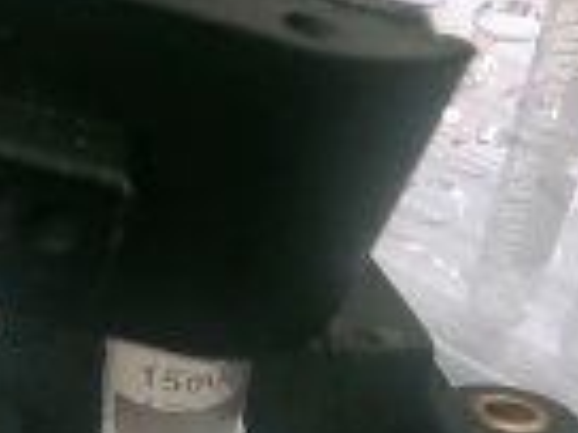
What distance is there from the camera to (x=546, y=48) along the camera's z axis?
0.190 m

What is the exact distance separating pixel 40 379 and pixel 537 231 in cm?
15.0

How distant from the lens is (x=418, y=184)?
0.221 meters

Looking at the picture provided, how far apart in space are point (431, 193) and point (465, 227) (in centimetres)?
1.1

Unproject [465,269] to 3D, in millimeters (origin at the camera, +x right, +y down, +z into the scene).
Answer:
(40, 13, 228)

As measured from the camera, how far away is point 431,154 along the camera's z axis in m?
0.215

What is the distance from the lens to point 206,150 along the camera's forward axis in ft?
0.175

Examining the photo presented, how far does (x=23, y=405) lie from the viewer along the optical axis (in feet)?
0.259

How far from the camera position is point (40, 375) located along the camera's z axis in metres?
0.079

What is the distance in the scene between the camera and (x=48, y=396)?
7.9 centimetres

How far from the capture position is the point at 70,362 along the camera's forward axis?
7.9 cm

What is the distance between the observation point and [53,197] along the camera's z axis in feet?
0.165

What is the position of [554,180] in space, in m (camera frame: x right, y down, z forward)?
(0.051, -0.007, 0.200)

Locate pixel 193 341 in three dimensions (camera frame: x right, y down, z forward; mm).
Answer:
(-6, 8, 60)
